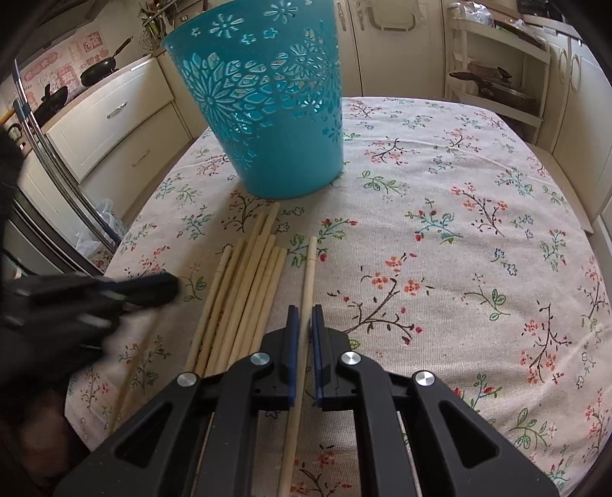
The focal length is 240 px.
lens-to-pixel (160,115) distance: 1006 mm
camera depth of pixel (289,188): 185 mm
lens-to-pixel (320,397) distance: 66 mm
